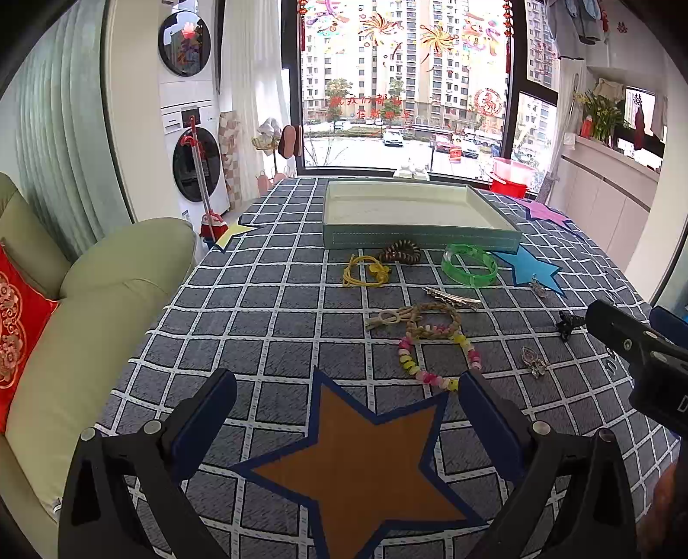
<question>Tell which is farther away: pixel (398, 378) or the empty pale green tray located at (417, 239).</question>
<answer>empty pale green tray located at (417, 239)</answer>
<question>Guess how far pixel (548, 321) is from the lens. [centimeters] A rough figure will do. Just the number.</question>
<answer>23</answer>
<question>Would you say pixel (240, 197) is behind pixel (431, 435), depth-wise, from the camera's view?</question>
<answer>yes</answer>
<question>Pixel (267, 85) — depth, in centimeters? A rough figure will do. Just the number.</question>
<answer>159</answer>
